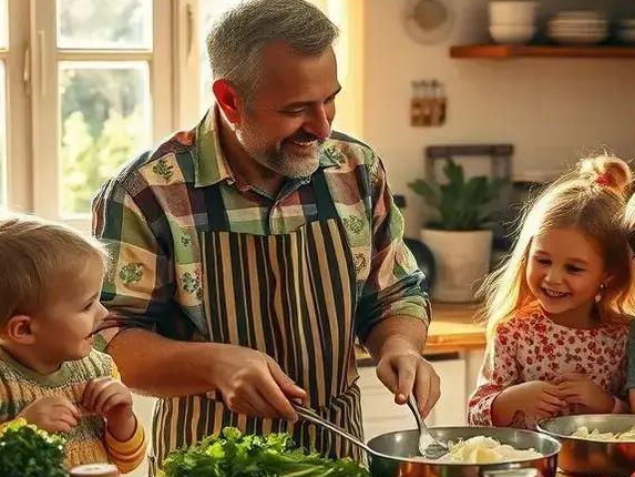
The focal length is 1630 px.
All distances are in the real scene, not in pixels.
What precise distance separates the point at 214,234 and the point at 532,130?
2.48 m

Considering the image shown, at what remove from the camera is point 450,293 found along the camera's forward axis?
470 centimetres

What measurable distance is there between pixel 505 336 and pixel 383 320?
218 mm

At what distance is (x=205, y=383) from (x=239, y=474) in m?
0.34

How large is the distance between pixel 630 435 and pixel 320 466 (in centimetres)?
51

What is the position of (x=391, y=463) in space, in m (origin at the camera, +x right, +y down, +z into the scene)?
(0.10, 0.30, 2.20)

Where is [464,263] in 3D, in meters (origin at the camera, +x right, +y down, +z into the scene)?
(0.43, 0.07, 4.69)

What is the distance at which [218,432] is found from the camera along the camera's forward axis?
279 centimetres

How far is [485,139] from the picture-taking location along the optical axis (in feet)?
16.4

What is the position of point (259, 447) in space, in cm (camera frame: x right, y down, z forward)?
(-8, 29, 223)

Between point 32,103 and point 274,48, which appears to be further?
point 32,103

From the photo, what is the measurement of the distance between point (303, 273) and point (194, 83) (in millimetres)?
1867

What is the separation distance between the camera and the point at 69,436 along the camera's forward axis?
241cm

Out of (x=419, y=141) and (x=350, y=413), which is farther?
(x=419, y=141)

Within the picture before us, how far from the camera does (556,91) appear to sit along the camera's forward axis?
5.09m

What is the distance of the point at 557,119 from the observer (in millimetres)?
5097

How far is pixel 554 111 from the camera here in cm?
509

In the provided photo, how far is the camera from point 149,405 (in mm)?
4081

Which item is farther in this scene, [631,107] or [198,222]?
[631,107]

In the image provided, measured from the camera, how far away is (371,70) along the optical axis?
480cm

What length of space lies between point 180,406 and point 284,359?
20cm
